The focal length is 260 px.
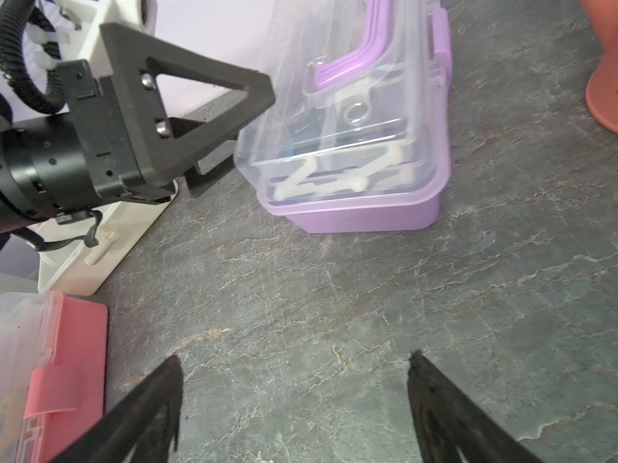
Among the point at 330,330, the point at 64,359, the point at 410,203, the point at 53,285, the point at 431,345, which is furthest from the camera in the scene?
the point at 53,285

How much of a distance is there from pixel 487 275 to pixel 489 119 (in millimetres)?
141

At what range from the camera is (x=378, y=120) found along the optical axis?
0.180 m

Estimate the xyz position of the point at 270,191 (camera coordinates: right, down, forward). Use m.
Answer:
(-0.032, -0.031, 0.214)

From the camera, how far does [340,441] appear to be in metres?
0.215

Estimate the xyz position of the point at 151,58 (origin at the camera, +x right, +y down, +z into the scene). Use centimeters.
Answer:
(-7.8, -8.0, 12.2)

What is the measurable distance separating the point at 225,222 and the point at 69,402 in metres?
0.272

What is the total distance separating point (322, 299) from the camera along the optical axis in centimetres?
26.2

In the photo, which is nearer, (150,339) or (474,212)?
(474,212)

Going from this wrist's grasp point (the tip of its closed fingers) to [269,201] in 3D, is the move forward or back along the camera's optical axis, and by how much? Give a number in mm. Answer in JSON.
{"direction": "forward", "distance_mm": 123}

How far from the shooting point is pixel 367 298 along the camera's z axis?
0.245 meters

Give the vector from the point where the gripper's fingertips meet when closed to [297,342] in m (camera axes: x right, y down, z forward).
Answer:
(-0.005, 0.052, 0.162)

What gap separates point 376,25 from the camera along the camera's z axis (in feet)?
0.565

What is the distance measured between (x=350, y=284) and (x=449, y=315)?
0.083 metres

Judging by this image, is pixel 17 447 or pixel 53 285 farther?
pixel 53 285

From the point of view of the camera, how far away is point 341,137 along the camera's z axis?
0.195 meters

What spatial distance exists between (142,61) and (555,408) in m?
0.301

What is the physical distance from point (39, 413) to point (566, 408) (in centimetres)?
47.2

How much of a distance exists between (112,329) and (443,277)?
0.464 metres

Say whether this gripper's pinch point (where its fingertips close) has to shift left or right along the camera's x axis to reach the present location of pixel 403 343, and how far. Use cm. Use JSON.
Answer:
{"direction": "right", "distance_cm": 8.3}

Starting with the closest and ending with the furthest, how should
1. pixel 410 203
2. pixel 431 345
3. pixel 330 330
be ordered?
pixel 410 203 → pixel 431 345 → pixel 330 330

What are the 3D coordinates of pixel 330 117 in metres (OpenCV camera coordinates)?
(0.016, -0.081, 0.198)

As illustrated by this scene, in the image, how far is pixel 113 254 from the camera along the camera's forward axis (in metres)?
0.409

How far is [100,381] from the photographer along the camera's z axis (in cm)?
34.1

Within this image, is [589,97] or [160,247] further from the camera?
[160,247]

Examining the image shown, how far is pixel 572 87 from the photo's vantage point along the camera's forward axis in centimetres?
23.6

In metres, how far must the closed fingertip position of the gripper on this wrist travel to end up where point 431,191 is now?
0.139
